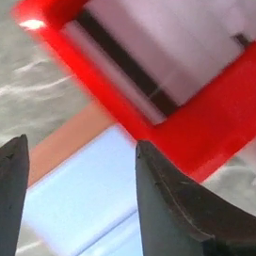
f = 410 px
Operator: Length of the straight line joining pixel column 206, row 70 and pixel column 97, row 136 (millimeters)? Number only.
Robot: 79
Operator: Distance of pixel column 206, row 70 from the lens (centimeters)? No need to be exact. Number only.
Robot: 26
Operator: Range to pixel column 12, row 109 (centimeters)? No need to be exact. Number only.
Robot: 26
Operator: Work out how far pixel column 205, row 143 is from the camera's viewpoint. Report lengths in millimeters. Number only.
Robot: 212
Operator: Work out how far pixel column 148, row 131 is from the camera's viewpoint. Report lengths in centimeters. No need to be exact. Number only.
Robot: 19
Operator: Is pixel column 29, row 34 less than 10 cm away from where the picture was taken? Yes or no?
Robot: no
